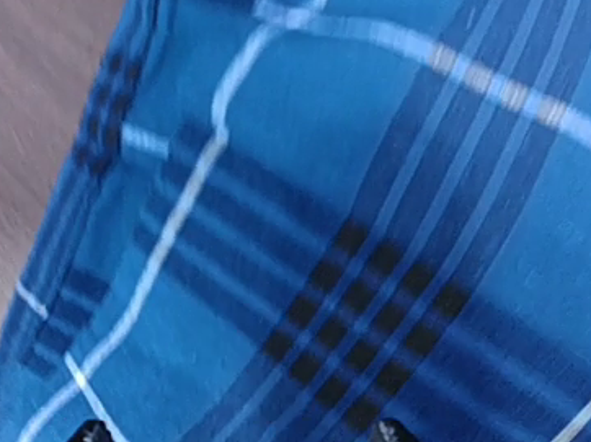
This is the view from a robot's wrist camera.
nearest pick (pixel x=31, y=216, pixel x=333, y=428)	pixel x=333, y=428
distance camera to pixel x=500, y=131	11 centimeters
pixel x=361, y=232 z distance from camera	12 centimeters
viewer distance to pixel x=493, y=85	11 centimeters
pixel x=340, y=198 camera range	13 centimeters
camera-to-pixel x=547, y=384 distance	11 centimeters
